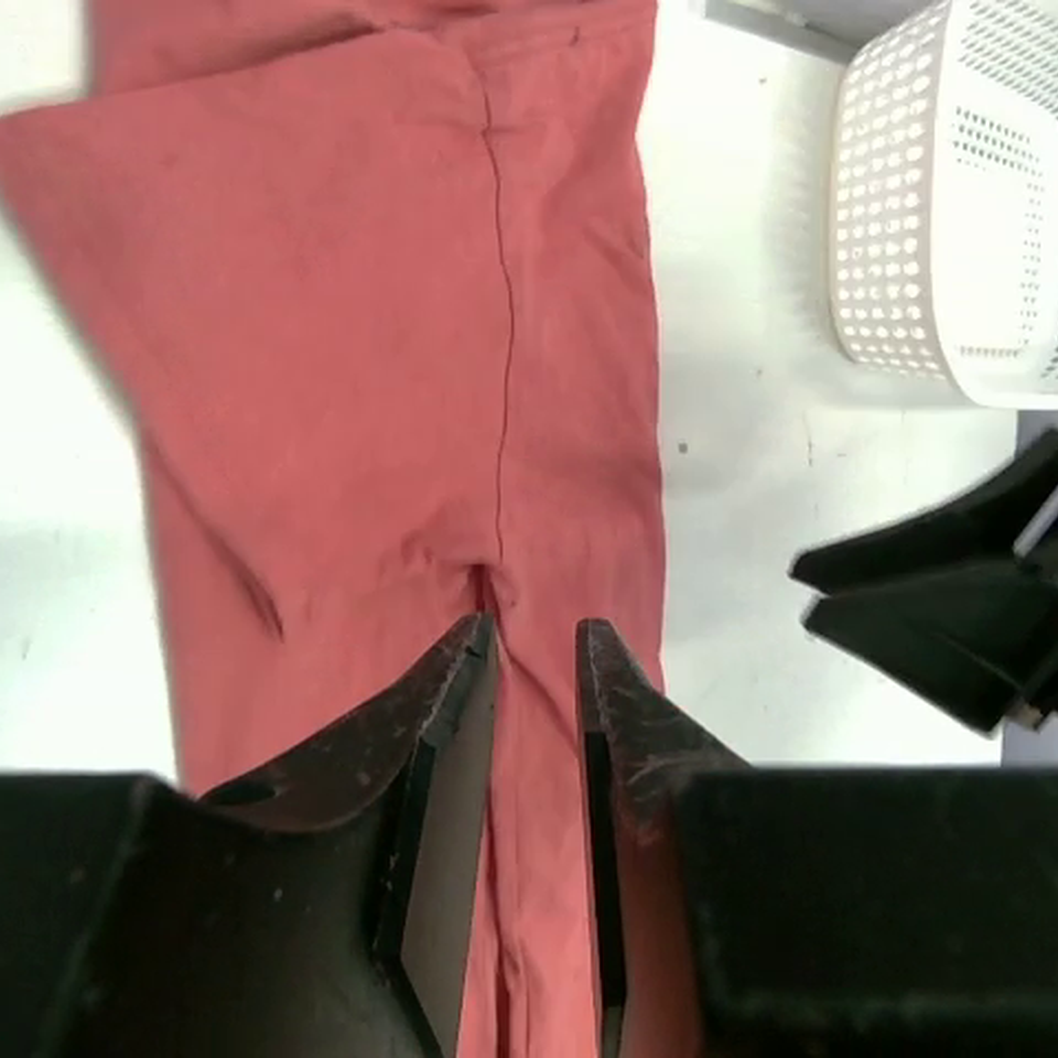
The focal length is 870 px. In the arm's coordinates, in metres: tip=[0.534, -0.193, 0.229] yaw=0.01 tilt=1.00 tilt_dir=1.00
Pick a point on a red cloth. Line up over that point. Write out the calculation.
Red cloth: at (340, 232)
Going straight down, the gripper lands at: (188, 541)
Offset right in the image ≈ 0.054 m
Offset up in the image ≈ 0.110 m
Image right, in the arm's axes = (cos(yaw), sin(yaw)) = (cos(0.01), sin(0.01)) = (1.000, 0.010)
Image up, in the arm's axes = (-sin(yaw), cos(yaw)) = (-0.010, 1.000)
Move = offset right × image right + offset up × image up = 0.054 × (1.000, 0.010) + 0.110 × (-0.010, 1.000) = (0.053, 0.111) m
Goal = tip + move = (0.534, -0.193) + (0.053, 0.111) = (0.587, -0.082) m
Length of the move = √(0.053² + 0.111²) = 0.123 m
Lined up before moving (within 0.02 m)? 0.123 ≥ 0.02, so no
